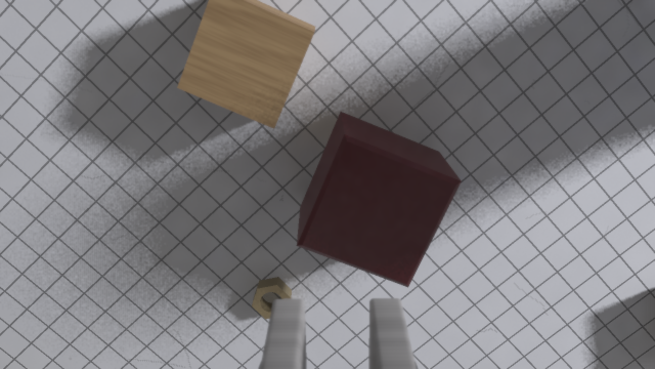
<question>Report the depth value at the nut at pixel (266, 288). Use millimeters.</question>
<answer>216 millimeters</answer>
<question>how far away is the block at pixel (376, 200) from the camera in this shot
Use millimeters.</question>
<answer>174 millimeters</answer>
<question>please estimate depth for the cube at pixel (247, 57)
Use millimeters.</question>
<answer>168 millimeters</answer>
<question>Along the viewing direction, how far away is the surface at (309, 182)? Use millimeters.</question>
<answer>211 millimeters</answer>
